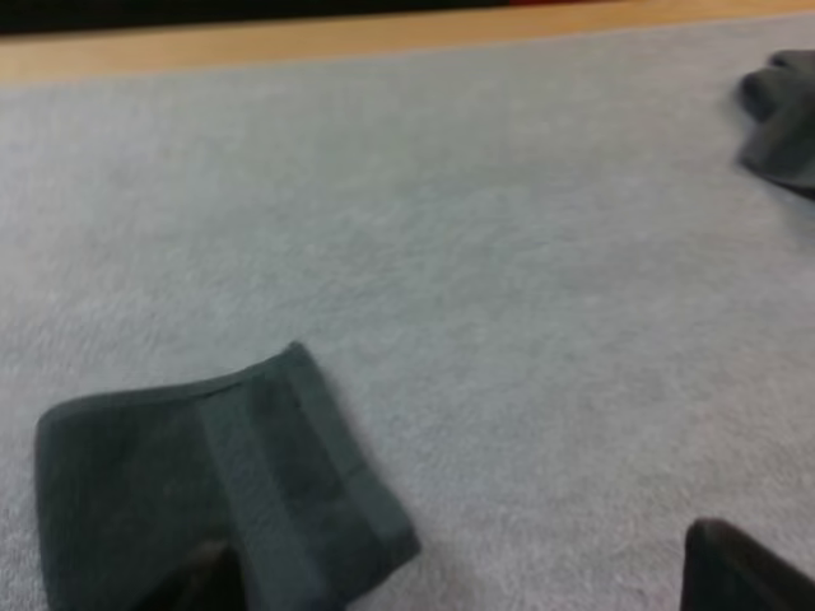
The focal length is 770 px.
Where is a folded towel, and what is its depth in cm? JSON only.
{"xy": [218, 484], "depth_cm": 37.2}
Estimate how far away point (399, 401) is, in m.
0.413
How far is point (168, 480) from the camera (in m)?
0.370
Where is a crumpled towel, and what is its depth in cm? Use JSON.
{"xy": [779, 115], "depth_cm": 52.3}
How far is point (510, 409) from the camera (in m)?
0.419
